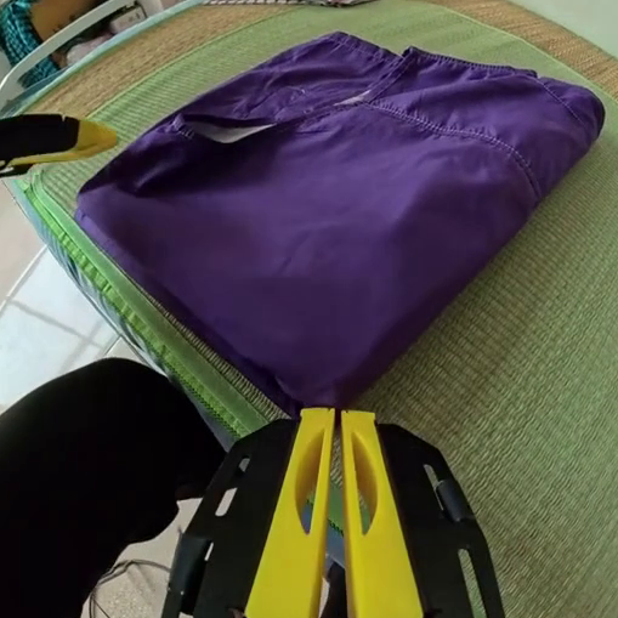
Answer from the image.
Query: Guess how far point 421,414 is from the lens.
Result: 204 mm
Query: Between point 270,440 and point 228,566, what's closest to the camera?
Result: Point 228,566
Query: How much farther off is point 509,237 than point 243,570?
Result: 187 mm
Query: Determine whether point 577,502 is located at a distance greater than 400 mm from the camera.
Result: No
